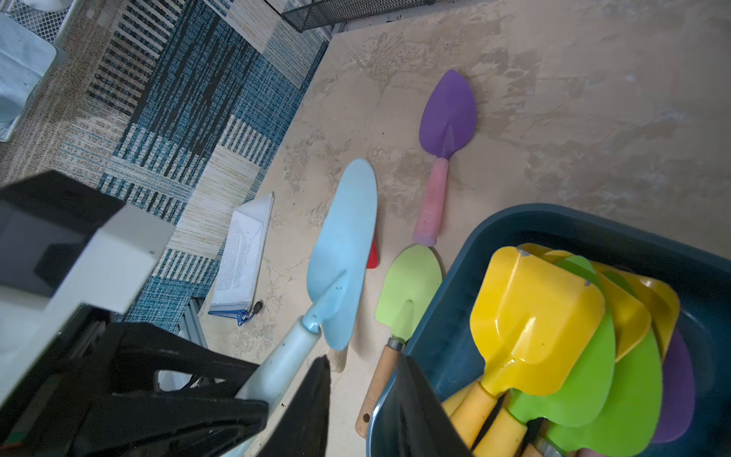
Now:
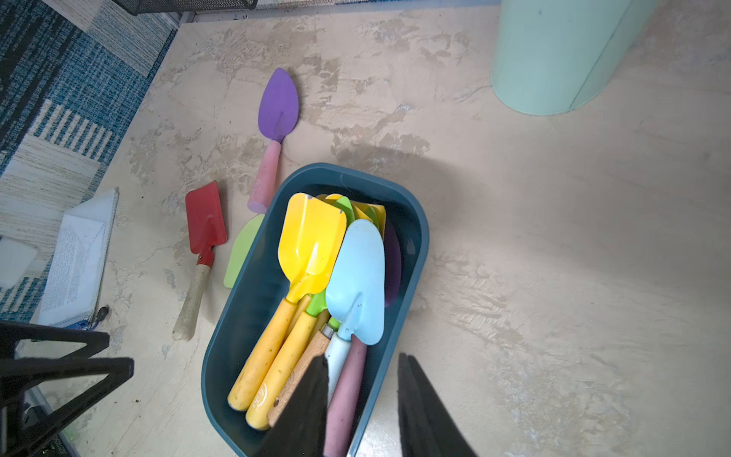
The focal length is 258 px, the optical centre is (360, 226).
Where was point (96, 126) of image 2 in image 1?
[260, 135]
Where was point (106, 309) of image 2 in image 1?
[261, 304]
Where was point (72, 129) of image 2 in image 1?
[245, 138]
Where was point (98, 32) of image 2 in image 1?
[269, 53]
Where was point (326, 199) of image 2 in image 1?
[546, 255]
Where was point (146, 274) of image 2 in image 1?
[295, 281]
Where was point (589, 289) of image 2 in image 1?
out of view
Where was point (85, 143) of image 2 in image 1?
[252, 150]
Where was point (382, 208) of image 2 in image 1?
[664, 288]
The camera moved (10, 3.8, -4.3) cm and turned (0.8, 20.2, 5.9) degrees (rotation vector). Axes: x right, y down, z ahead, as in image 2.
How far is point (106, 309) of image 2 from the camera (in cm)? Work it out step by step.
In image 1: (261, 304)
Lens distortion: small
Without the rotation = (261, 304) rotated by (-0.8, -20.2, -5.9) degrees = (146, 344)
Parallax in x = 146 − 106 = 40 px
Pixels from centre = 146 − 360 = -214 px
Depth = (focal length × move right − pixels from centre × move ahead) / parallax = (258 × 10 − (-214) × (-4.3)) / 40 = (2580 − 920.2) / 40 = 1659.8 / 40 = 41.5 cm
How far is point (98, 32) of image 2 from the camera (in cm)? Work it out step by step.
In image 1: (269, 53)
Lens distortion: small, but non-square pixels can throw off triangulation
Depth by eye ≈ 52.7 cm
